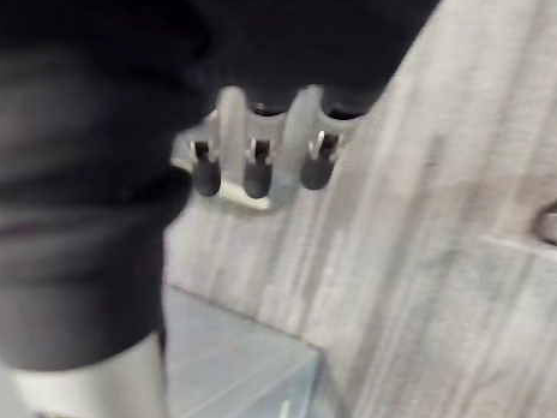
How far into the scene is the point at [165, 225], counting from the camera? I need it in cm. Return JSON.
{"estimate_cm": 6.0}
How far into the scene is the point at [168, 364], counting from the camera? I need it in cm. Return JSON.
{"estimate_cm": 45.5}
How far into the scene is the point at [273, 266], counting from the camera? I need it in cm. Return JSON.
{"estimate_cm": 70.4}
How far into the scene is the point at [409, 272], counting from the camera? I need it in cm. Return JSON.
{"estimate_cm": 59.5}
How far into the scene is the point at [297, 401], counting from the camera? I need it in cm. Return JSON.
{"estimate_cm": 57.2}
